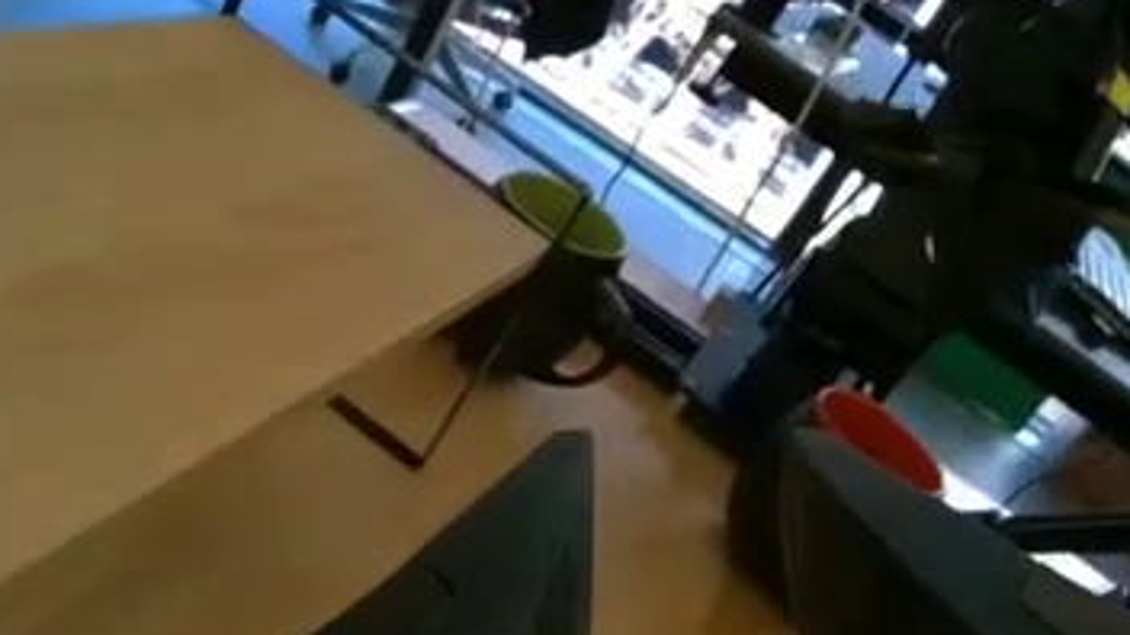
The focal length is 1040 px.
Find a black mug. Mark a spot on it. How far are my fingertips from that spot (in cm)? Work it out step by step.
Where the fingertips would meet: pixel (683, 468), depth ~ 11.0 cm
Black mug: pixel (560, 309), depth ~ 60.7 cm
Forward = object depth - fingertip depth = 60.7 - 11.0 = 49.7 cm
Right of the fingertips ~ -2.6 cm
Down from the fingertips ~ -0.6 cm
Straight-line distance = sqrt(forward**2 + right**2 + down**2) = sqrt(49.7**2 + (-2.6)**2 + (-0.6)**2) = 49.8 cm
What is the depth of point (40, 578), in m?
0.23
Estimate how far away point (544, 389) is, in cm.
65.9
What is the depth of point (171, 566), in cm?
41.8
